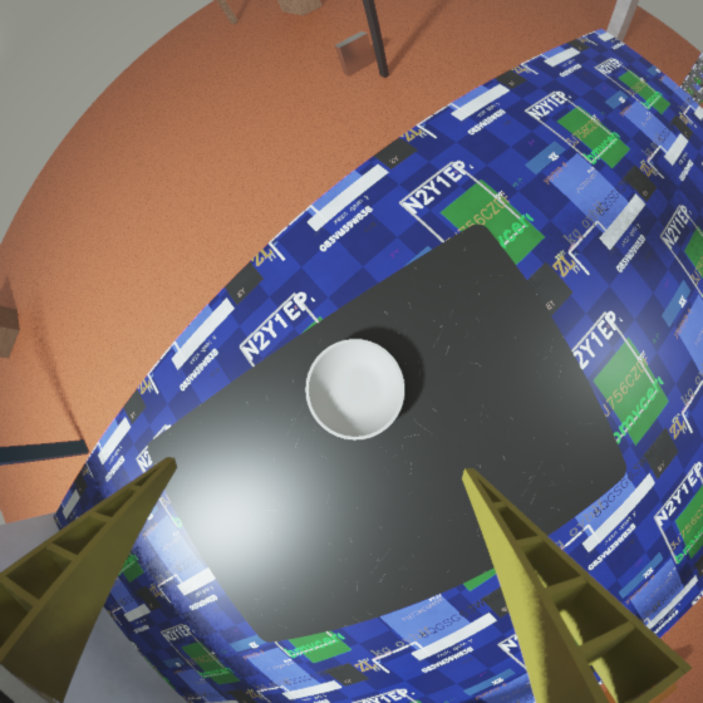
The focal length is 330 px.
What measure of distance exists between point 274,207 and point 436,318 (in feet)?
4.014

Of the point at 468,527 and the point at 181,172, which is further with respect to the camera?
the point at 181,172

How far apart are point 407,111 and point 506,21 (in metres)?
1.297

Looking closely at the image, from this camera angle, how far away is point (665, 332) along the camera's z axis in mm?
274

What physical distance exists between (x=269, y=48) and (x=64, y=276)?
2.192m

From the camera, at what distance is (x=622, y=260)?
0.971ft

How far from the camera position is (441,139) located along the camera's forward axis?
36.1cm

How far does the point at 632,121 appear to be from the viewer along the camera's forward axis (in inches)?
11.65

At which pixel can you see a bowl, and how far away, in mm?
[354,389], 348 mm

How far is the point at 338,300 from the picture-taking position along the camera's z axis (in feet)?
1.204

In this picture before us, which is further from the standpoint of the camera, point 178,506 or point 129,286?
point 129,286

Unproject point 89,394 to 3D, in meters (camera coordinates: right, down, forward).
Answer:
(-1.553, 0.257, 1.489)

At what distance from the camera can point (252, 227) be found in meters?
1.329

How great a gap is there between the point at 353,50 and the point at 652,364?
1.847 m

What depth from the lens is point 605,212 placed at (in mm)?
305

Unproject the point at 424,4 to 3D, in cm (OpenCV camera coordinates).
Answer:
(52.0, -245.9, 131.9)

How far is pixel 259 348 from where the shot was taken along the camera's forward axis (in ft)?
1.254

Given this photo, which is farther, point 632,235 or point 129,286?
point 129,286
